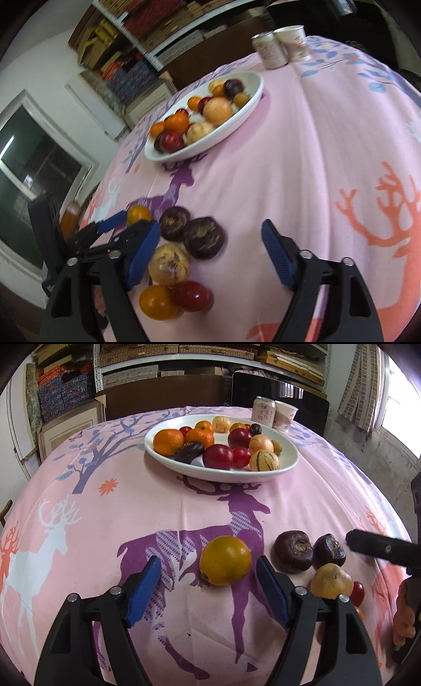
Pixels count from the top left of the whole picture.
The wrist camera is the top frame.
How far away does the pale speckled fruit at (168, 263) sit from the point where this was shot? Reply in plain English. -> From the viewpoint of this photo, the pale speckled fruit at (168, 263) is 12.0 cm away.
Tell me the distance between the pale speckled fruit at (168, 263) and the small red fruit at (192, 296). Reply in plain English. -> The straight-line distance between the pale speckled fruit at (168, 263) and the small red fruit at (192, 296) is 3.5 cm.
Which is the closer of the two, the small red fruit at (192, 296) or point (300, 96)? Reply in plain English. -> Of the small red fruit at (192, 296) and point (300, 96), the camera is closer to the small red fruit at (192, 296).
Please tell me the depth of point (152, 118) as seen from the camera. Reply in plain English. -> The distance between the lens and point (152, 118) is 53.9 cm.
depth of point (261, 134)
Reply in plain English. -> The range from the camera to point (261, 134) is 19.1 cm.
